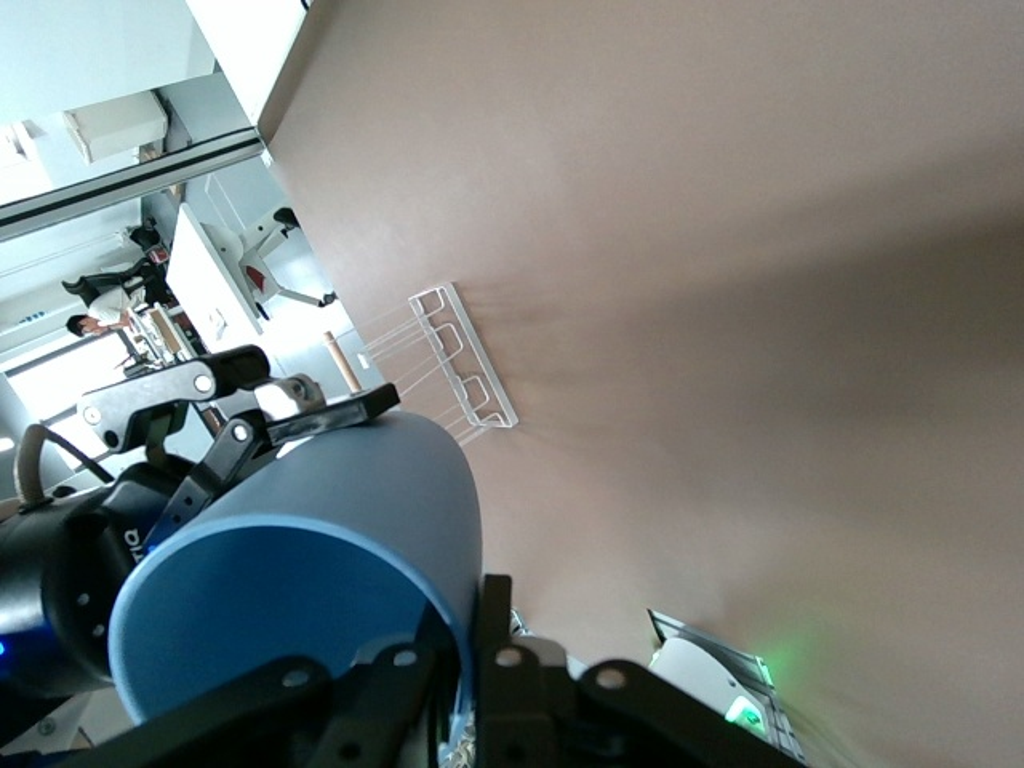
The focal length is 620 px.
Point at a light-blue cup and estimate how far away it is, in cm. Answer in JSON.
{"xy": [322, 559], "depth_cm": 19.8}
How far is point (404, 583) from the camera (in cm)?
20.4
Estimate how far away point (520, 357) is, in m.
0.806
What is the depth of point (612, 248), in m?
0.575
